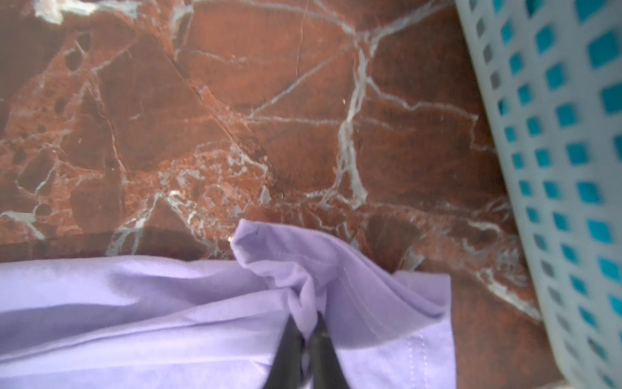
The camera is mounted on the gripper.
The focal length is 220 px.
In a 1x2 grid whose cells are indexed by decreasing x, which cell contains the white perforated basket at pixel x=545, y=47, column 0 or column 1?
column 0
Gust hitting the white perforated basket at pixel x=545, y=47 on its centre-facing side: would it move right or left in the photo?
right
Which side should I shove the lavender cloth at pixel x=132, y=322 from, right or left, so it slides out of the frame across the more distant side edge?
left
